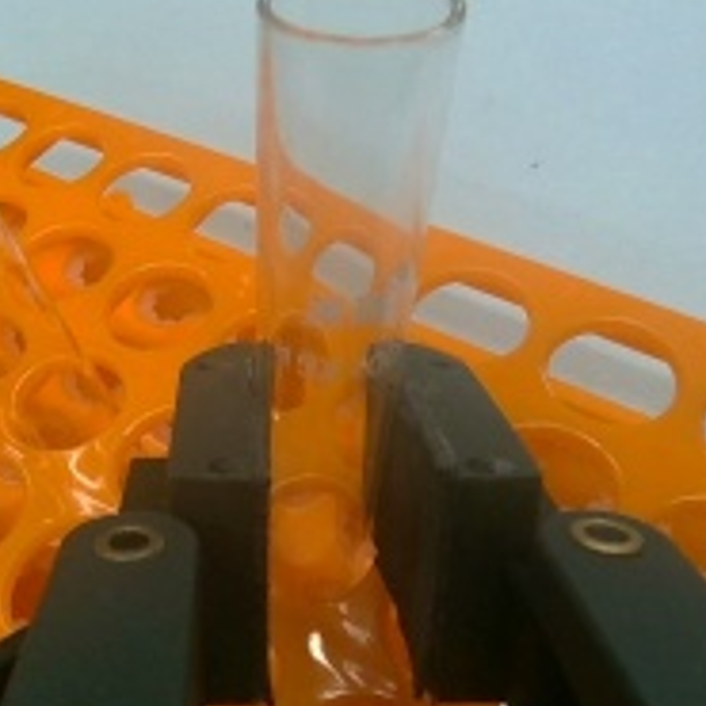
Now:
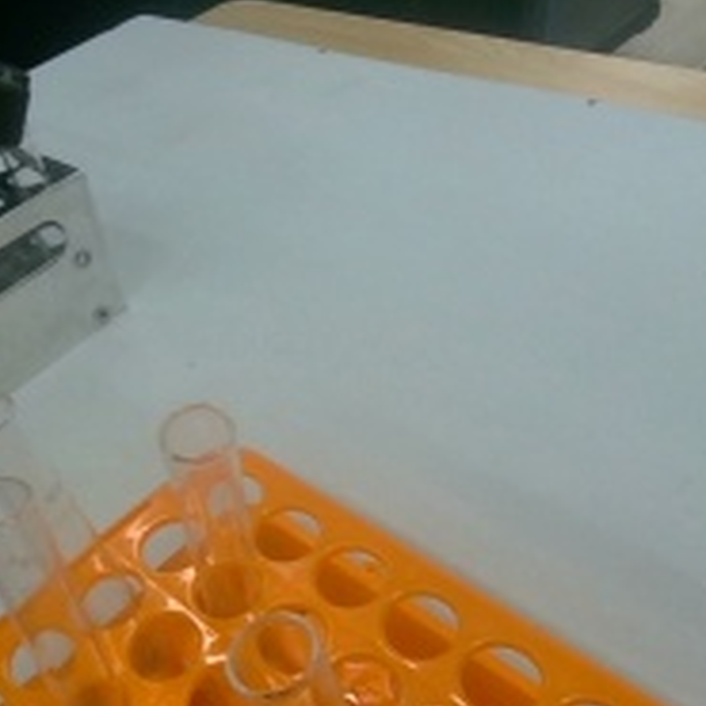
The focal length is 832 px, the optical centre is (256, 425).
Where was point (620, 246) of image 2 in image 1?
out of view
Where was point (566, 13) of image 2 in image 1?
out of view
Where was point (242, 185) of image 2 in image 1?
out of view
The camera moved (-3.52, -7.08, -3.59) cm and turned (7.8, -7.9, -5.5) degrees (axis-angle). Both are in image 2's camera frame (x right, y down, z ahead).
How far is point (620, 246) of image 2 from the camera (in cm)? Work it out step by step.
In image 1: out of view, so can't triangulate
Depth by eye ≈ 36.6 cm
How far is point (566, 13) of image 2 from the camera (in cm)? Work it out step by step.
In image 1: out of view, so can't triangulate
Depth by eye ≈ 165.3 cm
